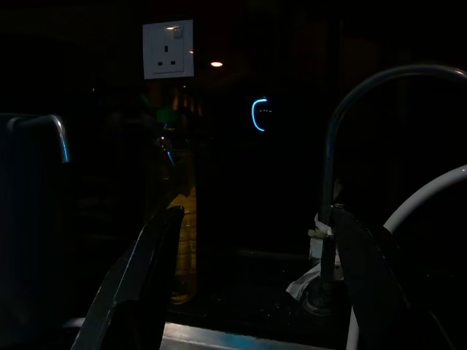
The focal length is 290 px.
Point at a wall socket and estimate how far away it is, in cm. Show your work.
Pixel: (168, 40)
Edges: (167, 22), (168, 76)
Size in pixels = √((168 - 167)² + (76 - 22)²) = 54 px
True size ≈ 7.9 cm
Distance = focal length × true size / size in pixels = 290 × 7.9 / 54 = 42.4 cm
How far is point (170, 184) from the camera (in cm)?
41.1
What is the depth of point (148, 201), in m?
0.423
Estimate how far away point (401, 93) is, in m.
0.390
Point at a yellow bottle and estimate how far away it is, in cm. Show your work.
Pixel: (184, 292)
Edges: (182, 195), (183, 302)
Size in pixels = √((183 - 182)² + (302 - 195)²) = 107 px
True size ≈ 15.6 cm
Distance = focal length × true size / size in pixels = 290 × 15.6 / 107 = 42.3 cm
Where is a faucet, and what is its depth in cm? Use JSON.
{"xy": [22, 120], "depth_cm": 30.9}
